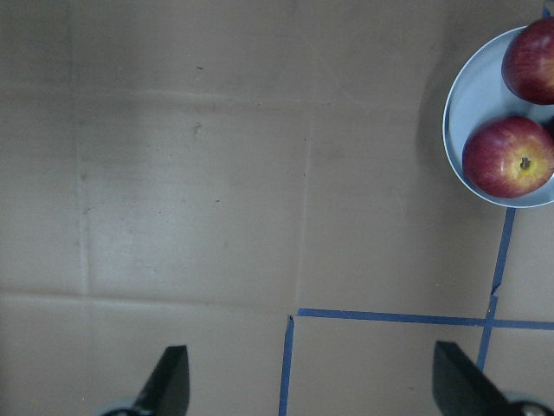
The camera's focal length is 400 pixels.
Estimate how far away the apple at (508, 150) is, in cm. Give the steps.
True size ≈ 7.6 cm
Endpoints: (508, 117), (508, 198)
Size in the image = 198 − 117 = 81 px
Distance = focal length × true size ÷ size in the image = 400 × 7.6 ÷ 81 = 37.5 cm
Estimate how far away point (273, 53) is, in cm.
41.3
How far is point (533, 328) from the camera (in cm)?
48.2
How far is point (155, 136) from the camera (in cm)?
43.1
